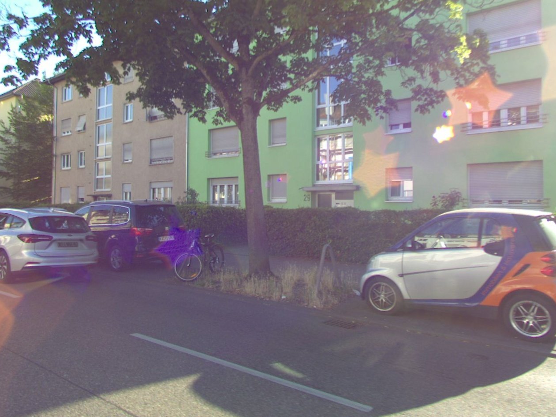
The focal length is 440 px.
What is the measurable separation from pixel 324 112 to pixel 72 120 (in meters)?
22.6

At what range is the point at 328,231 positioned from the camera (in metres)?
12.2

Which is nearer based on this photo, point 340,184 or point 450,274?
point 450,274

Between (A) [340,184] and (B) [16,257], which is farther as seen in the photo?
(A) [340,184]

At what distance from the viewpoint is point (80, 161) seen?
33409mm

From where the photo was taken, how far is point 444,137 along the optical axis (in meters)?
17.4

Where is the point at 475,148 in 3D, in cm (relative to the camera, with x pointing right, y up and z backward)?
(708, 214, -1684)

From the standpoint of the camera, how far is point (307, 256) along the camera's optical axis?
1251 cm

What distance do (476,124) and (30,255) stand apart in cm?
1602

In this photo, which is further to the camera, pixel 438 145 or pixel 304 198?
pixel 304 198

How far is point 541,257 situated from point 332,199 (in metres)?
15.0

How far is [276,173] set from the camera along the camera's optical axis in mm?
21775

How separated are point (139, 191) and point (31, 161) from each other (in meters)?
14.3

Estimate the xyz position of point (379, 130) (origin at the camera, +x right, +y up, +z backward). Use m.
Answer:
(4.16, 3.19, -18.85)

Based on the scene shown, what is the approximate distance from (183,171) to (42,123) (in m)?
24.7

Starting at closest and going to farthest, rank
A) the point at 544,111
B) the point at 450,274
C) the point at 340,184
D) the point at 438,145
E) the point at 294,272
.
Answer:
the point at 450,274
the point at 294,272
the point at 544,111
the point at 438,145
the point at 340,184

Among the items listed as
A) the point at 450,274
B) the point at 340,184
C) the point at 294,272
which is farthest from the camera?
the point at 340,184

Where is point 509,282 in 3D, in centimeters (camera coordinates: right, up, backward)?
(277, -86, -571)

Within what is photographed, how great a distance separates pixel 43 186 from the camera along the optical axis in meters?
35.6

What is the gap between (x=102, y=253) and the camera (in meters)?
8.24

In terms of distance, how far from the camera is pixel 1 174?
41.0 m

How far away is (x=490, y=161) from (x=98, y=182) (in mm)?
25670

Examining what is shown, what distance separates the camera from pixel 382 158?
739 inches
